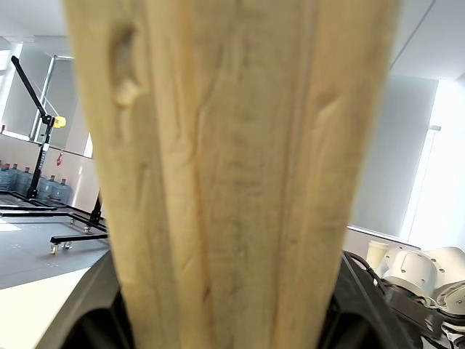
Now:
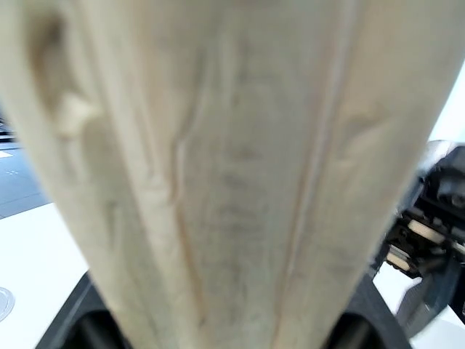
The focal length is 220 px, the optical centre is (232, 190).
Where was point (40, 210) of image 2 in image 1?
[48, 284]
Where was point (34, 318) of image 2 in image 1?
out of view
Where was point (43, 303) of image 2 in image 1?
out of view
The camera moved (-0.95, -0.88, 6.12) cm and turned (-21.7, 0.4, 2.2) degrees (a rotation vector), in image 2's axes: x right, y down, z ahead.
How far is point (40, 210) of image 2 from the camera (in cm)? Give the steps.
In image 1: (48, 284)
Lens distortion: small
Corrected for the turn = (48, 284) rotated by (21.7, -0.4, -2.2) degrees = (63, 202)
Shift in x = 63 - 40 = 23 px
Pixels from centre = 63 - 232 = -169 px
Depth = (focal length * move right - pixels from centre * move ahead) / shift = (220 * (-0.95) - (-169) * 6.12) / 23 = (-209 - (-1034.28)) / 23 = 825.28 / 23 = 35.9 cm
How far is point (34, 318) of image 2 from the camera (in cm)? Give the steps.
In image 1: out of view, so can't triangulate
Depth ~ 21.0 cm
